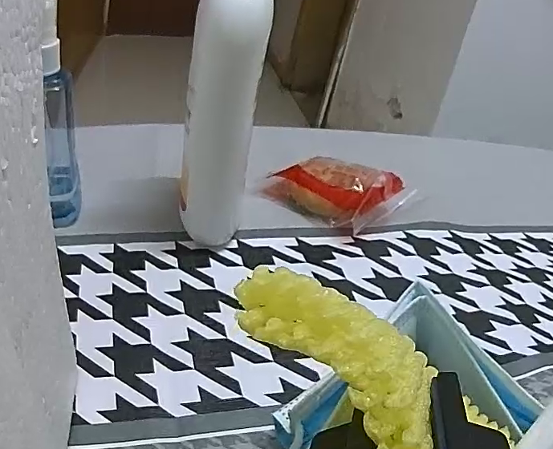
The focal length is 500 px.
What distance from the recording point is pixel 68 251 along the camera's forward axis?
261mm

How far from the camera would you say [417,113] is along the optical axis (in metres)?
1.427

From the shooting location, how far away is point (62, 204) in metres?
0.279

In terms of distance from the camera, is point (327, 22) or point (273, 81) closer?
point (327, 22)

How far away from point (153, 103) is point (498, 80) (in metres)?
1.690

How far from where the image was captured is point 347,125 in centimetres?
194.7

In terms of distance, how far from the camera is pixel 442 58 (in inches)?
50.78

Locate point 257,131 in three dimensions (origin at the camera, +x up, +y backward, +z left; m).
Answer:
(0.077, -0.411, 0.018)

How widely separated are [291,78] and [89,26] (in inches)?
52.32

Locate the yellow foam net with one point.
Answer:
[355, 345]

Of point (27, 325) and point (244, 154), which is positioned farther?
point (244, 154)

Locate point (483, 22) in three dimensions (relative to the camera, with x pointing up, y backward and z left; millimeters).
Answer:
(559, -1167, -524)

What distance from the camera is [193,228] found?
27.2cm

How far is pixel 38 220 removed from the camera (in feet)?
0.463

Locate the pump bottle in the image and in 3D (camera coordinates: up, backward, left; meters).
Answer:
(227, 88), at (0.064, -0.231, 0.025)

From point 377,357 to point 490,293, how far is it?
21.7 cm

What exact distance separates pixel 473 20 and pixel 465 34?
0.149 ft

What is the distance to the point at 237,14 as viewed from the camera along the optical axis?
215 mm

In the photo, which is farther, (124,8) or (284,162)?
(124,8)
